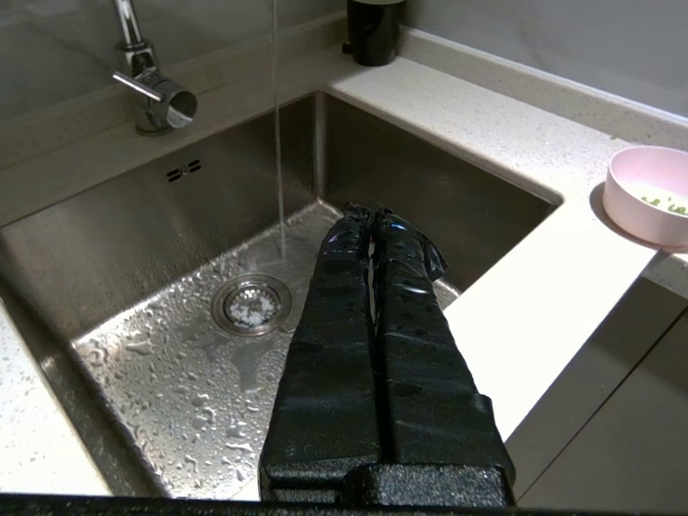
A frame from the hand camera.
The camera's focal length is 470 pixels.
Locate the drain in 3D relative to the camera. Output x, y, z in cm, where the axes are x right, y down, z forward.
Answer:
(-9.8, 5.3, 68.3)
